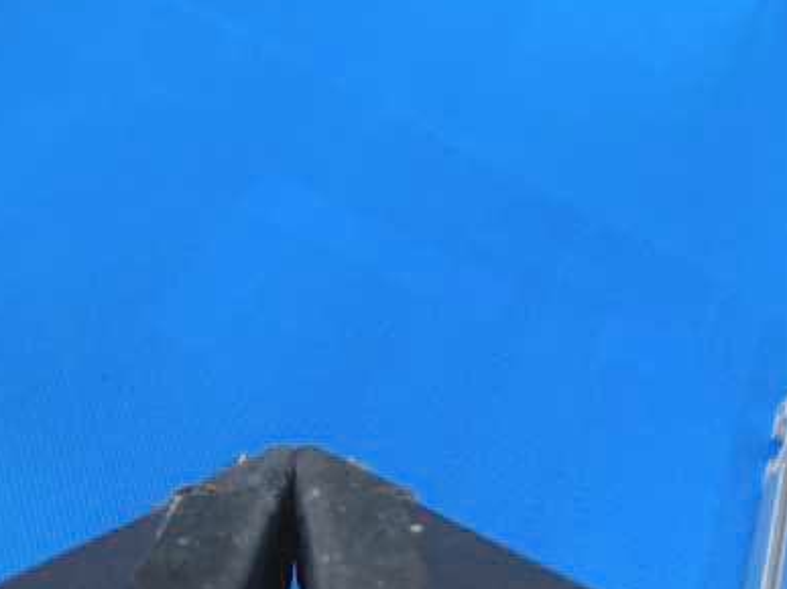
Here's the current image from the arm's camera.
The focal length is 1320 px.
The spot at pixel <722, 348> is 0 cm above the tabletop.
